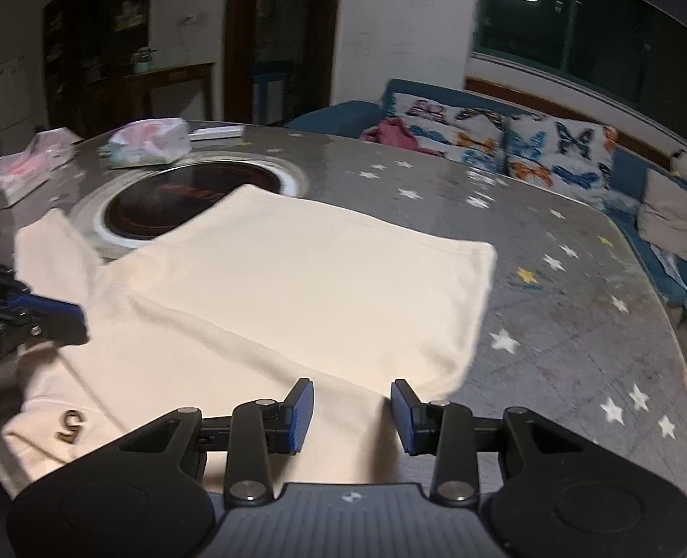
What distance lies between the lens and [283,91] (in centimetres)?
321.6

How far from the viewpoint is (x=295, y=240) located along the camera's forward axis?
0.310 m

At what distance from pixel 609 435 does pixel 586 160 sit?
1.784 meters

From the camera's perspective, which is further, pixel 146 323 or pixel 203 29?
pixel 203 29

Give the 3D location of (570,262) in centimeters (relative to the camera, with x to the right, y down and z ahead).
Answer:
(25.5, -2.3, 34.0)

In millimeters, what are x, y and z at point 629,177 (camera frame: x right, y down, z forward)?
(1555, -591, 1407)

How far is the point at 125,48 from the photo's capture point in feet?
7.469

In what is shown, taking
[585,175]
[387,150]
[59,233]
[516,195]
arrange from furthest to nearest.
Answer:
1. [585,175]
2. [387,150]
3. [516,195]
4. [59,233]

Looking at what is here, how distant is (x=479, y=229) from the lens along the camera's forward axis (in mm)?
372

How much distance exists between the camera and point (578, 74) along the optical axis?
183.3 cm

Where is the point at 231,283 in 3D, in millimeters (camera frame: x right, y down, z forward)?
(-84, 3, 256)

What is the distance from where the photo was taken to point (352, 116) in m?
1.449

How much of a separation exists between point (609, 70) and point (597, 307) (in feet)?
8.941

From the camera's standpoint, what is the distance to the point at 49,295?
0.227 meters

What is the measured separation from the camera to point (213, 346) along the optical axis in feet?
0.624

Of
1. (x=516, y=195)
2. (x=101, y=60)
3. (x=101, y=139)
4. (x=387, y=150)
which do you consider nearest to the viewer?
(x=516, y=195)

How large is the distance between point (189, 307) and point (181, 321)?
0.097 feet

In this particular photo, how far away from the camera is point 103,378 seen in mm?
161

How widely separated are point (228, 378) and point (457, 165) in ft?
1.751

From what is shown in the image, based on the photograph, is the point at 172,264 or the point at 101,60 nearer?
the point at 172,264

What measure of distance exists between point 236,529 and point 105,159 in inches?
27.89

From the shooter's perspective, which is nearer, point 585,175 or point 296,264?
point 296,264

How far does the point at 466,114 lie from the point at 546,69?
1.134 meters
